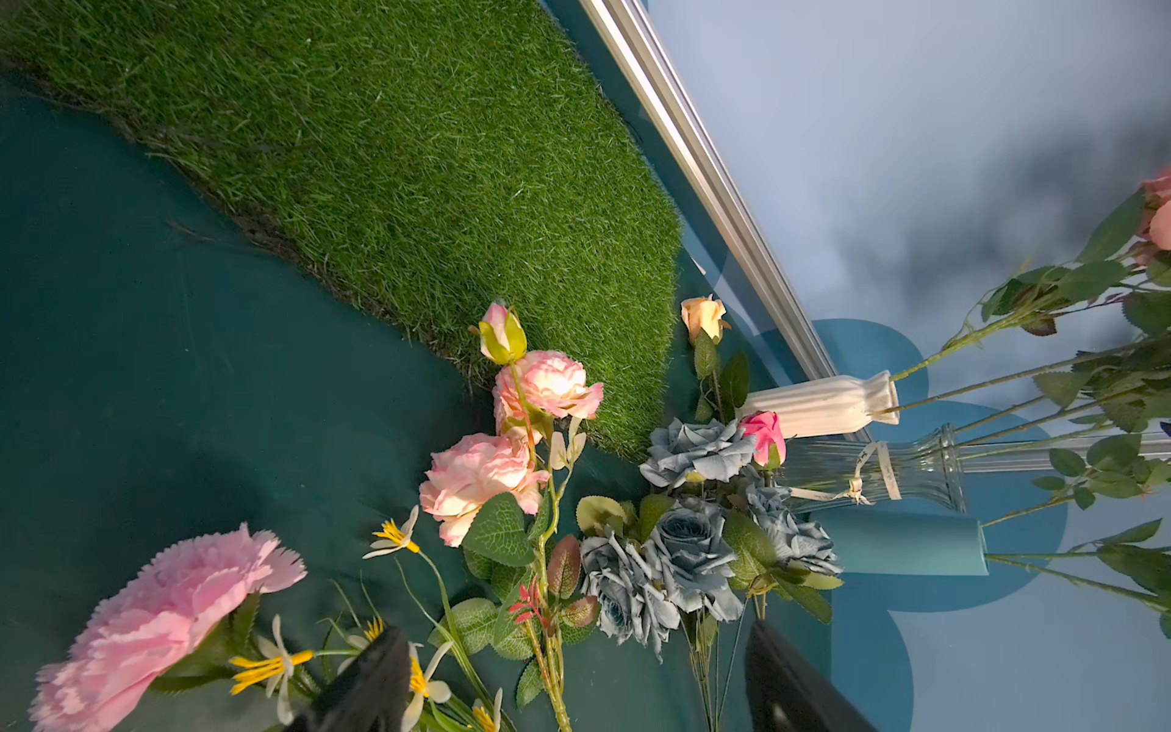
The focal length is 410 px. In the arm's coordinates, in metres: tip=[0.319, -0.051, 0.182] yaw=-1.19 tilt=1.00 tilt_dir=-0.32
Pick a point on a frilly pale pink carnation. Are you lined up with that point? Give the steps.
Frilly pale pink carnation: pixel (148, 626)
Spot straight below the gripper: (351, 558)
Gap right in the image ~ -0.070 m
Gap up in the image ~ -0.009 m
Image right, in the arm's axes = (cos(yaw), sin(yaw)) = (cos(-1.19), sin(-1.19)) = (0.372, -0.928)
Image up, in the arm's axes = (-sin(yaw), cos(yaw)) = (0.928, 0.372)
Move = gap right * image right + gap up * image up = -0.070 * (0.372, -0.928) + (-0.009) * (0.928, 0.372) = (-0.034, 0.062) m
Target = tip + move = (0.319, -0.051) + (-0.034, 0.062) = (0.285, 0.011) m
Length of the move = sqrt((-0.034)**2 + 0.062**2) = 0.071 m
Lined up (within 0.02 m)? 0.071 >= 0.02, so no
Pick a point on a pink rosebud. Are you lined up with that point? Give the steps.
Pink rosebud: pixel (766, 423)
Spot straight below the gripper: (351, 558)
Gap right in the image ~ 0.341 m
Gap up in the image ~ 0.093 m
Image right, in the arm's axes = (cos(yaw), sin(yaw)) = (cos(-1.19), sin(-1.19)) = (0.372, -0.928)
Image up, in the arm's axes = (-sin(yaw), cos(yaw)) = (0.928, 0.372)
Move = gap right * image right + gap up * image up = 0.341 * (0.372, -0.928) + 0.093 * (0.928, 0.372) = (0.213, -0.282) m
Target = tip + move = (0.319, -0.051) + (0.213, -0.282) = (0.532, -0.333) m
Length of the move = sqrt(0.213**2 + (-0.282)**2) = 0.353 m
Lined up (within 0.02 m)? 0.353 >= 0.02, so no
